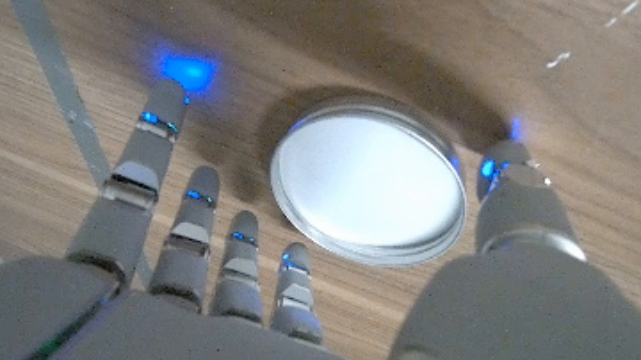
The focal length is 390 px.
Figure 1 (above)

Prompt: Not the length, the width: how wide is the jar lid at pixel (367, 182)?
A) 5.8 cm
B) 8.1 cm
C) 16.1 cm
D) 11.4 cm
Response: B

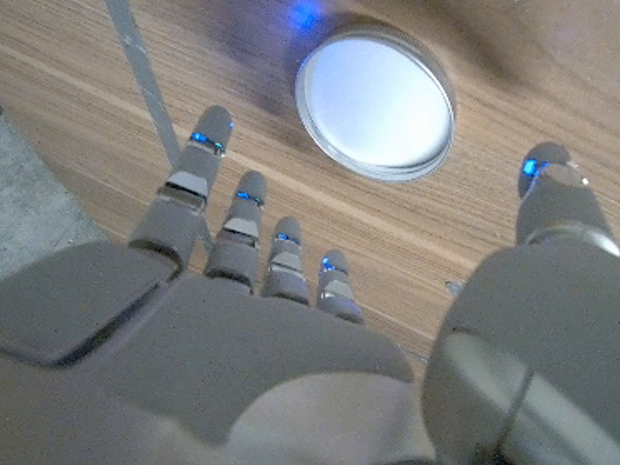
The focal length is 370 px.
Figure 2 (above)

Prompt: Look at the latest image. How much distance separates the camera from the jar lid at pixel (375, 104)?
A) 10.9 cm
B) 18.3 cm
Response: B

